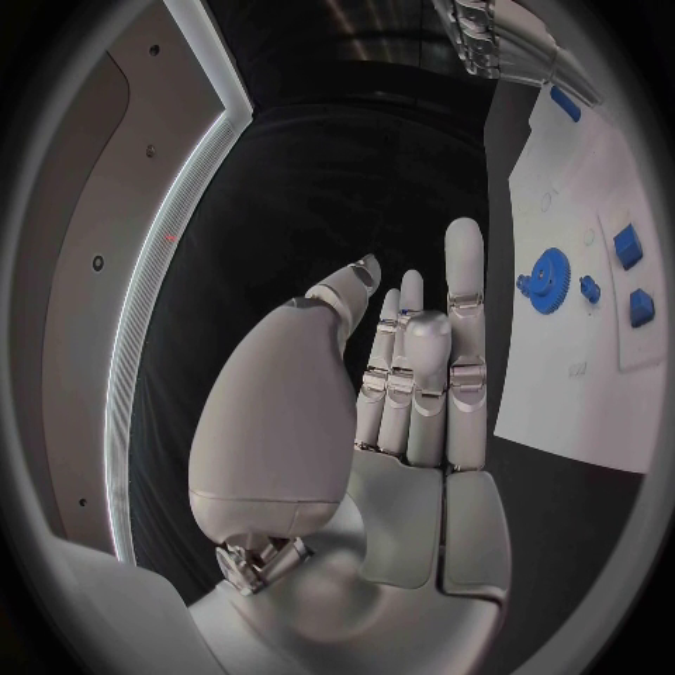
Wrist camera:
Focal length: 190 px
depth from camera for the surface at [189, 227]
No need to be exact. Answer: Approx. 112 cm
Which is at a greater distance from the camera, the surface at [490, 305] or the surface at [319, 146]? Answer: The surface at [319, 146]
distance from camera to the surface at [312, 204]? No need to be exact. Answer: Approx. 70 cm
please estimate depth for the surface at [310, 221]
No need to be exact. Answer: Approx. 69 cm
